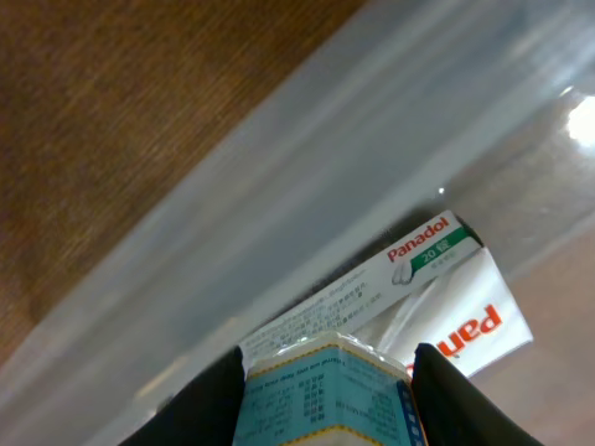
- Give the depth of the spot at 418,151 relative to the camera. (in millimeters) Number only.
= 129
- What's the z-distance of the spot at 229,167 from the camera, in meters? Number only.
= 0.128
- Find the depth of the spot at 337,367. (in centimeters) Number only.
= 7.7
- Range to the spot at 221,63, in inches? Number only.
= 4.5
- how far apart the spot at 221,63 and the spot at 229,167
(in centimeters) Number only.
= 3.1
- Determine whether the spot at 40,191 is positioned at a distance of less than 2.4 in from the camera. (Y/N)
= N
